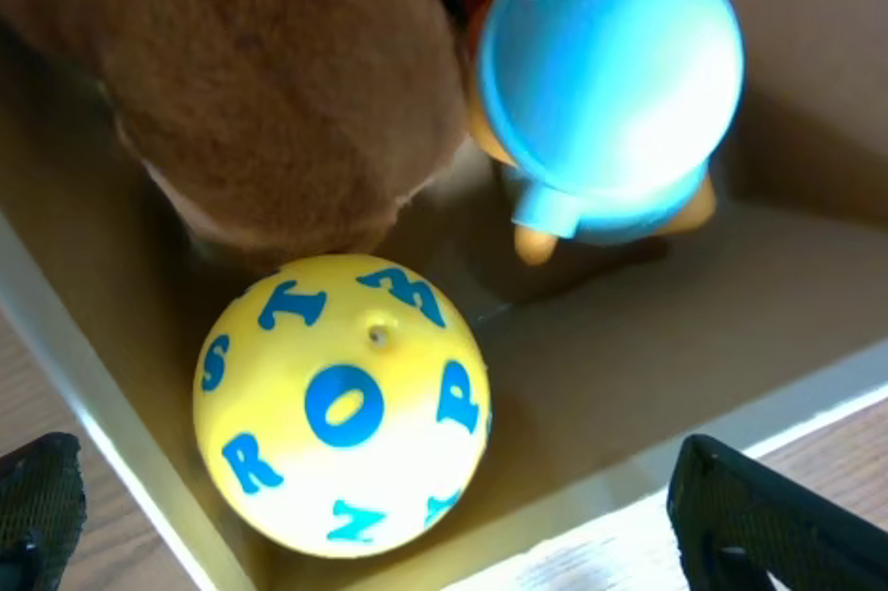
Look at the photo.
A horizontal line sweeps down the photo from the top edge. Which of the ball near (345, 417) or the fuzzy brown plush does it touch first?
the fuzzy brown plush
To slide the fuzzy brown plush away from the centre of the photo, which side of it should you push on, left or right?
right
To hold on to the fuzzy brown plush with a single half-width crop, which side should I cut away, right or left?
right
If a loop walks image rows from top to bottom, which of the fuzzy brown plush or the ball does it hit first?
the fuzzy brown plush
